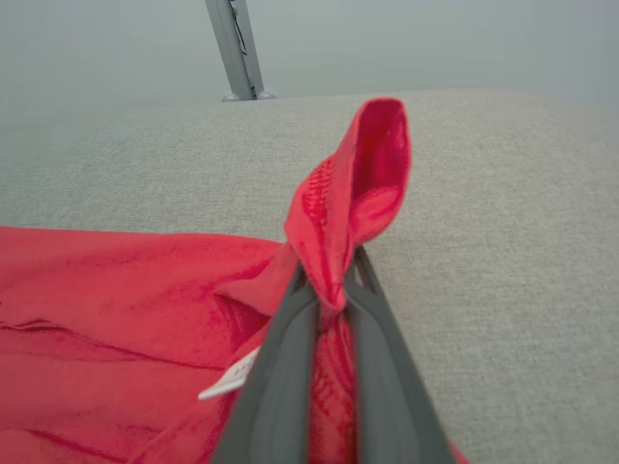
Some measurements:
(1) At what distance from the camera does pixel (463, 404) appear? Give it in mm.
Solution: Estimated at 125mm.
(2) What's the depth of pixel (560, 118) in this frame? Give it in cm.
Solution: Around 26cm.
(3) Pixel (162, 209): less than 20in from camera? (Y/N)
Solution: Y
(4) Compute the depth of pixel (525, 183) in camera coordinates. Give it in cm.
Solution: 21cm, roughly.
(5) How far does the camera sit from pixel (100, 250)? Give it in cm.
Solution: Looks like 18cm.
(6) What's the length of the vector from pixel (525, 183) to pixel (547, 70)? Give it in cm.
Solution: Best guess: 50cm.
